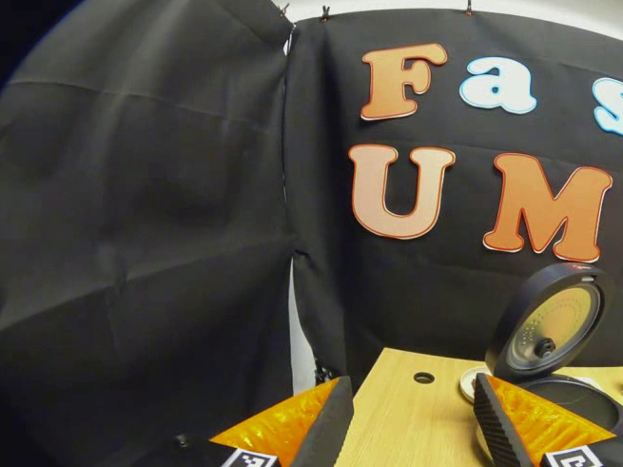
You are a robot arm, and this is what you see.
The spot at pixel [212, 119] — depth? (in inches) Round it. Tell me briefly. Relative to the camera, the spot at pixel [212, 119] sits at a depth of 30in.
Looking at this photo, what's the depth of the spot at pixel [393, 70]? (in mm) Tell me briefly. The range from the camera to the spot at pixel [393, 70] is 869mm.
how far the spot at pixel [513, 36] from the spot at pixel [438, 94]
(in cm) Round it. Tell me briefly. Straight-line distance, the spot at pixel [513, 36] to the spot at pixel [438, 94]: 40cm.
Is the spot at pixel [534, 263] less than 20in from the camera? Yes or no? No.
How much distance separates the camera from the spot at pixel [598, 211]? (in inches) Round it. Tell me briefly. The spot at pixel [598, 211] appears at a camera distance of 23in.
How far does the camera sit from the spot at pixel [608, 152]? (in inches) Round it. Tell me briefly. The spot at pixel [608, 152] lies at roughly 22in from the camera.
